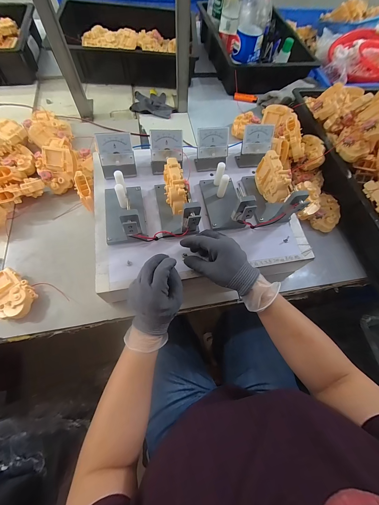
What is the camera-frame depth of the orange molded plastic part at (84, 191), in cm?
43.7
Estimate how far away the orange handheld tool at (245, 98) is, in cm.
71.9
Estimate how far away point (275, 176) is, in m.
0.396
